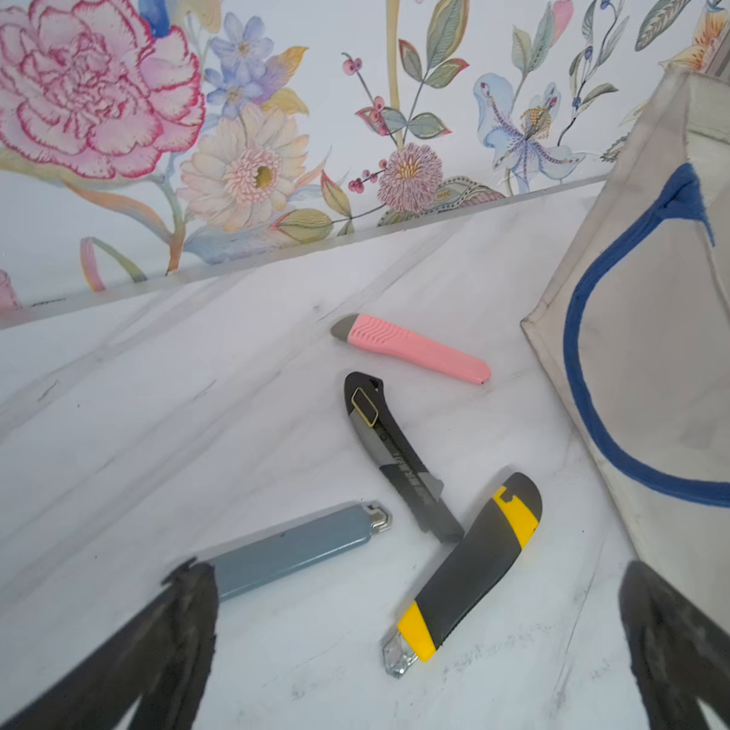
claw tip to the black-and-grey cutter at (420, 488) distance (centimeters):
23.3
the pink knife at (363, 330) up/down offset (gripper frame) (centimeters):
7.0 down
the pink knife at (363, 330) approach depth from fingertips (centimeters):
30.3
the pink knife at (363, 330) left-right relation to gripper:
left
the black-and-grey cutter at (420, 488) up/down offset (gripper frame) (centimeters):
14.5 down
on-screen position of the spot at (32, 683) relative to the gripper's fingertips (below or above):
below
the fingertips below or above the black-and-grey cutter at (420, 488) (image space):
below
